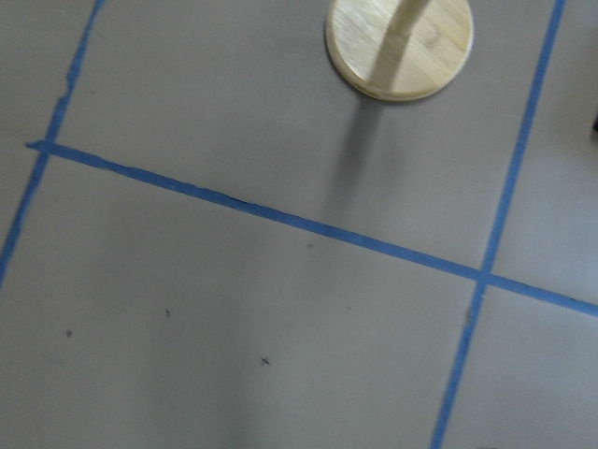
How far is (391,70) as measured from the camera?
1.276ft

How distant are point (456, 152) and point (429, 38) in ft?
0.346

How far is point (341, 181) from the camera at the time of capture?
1.276ft

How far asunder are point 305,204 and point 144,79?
18.0cm

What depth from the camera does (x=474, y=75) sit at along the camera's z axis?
40.4 centimetres

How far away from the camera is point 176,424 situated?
1.201ft

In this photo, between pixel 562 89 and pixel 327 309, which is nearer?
pixel 327 309

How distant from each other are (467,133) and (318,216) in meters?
0.160

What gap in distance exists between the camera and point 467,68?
404 mm

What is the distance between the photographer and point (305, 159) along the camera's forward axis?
0.388 metres

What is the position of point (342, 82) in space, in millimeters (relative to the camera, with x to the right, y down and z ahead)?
(39, -128, 395)

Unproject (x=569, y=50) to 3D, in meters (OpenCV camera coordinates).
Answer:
(0.259, -0.166, 0.414)

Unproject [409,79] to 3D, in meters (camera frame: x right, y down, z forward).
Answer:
(0.099, -0.129, 0.390)

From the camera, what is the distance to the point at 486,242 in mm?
395

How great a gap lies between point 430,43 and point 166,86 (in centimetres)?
24.0

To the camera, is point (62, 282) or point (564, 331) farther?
point (564, 331)

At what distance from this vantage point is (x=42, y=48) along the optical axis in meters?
0.378

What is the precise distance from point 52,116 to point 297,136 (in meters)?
0.214

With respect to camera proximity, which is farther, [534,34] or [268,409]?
[534,34]

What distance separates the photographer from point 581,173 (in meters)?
0.406

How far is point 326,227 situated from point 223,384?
16.2 centimetres
